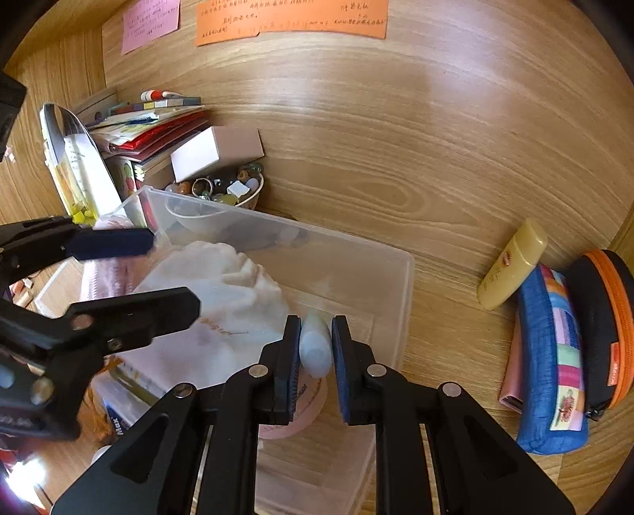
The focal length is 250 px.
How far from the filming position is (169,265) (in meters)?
0.132

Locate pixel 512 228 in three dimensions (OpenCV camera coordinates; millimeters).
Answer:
(202, -31, 194)

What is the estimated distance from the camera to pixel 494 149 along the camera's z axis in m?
0.158

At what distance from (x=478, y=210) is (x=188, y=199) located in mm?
269

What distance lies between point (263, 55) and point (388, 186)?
184mm

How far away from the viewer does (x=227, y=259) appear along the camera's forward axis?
0.140 meters

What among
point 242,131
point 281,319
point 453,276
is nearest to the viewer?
point 281,319

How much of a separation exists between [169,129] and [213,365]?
0.741 feet

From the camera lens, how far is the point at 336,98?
18.8 cm

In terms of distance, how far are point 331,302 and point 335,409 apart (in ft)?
0.301

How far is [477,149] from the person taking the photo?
16.7 centimetres

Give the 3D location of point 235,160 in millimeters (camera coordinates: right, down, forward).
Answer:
(-77, -94, 214)

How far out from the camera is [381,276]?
0.172 m

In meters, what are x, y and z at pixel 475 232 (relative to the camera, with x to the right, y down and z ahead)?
(0.165, -0.028, 0.217)

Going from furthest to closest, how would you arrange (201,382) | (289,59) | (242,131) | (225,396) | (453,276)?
1. (453,276)
2. (242,131)
3. (289,59)
4. (201,382)
5. (225,396)

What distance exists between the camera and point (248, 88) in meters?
0.205

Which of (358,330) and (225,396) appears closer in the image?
(225,396)

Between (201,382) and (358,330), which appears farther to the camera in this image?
(358,330)

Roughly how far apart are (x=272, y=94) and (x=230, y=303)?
20.6cm

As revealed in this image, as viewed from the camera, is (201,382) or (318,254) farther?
(318,254)

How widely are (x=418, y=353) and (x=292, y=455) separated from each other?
0.127 m

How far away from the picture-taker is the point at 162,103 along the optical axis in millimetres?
188

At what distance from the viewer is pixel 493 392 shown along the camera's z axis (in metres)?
0.150
